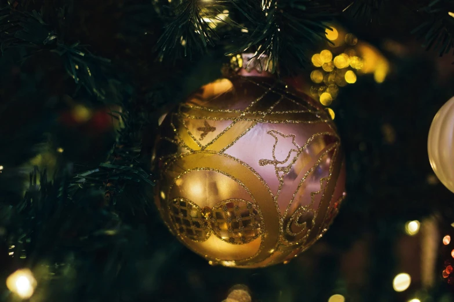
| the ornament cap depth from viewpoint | 27 cm. |
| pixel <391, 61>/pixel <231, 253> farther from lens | Pixel <391, 61>. |
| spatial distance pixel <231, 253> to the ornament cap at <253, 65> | 8 cm. |
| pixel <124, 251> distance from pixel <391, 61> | 18 cm. |
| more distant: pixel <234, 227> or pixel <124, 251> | Pixel <124, 251>. |
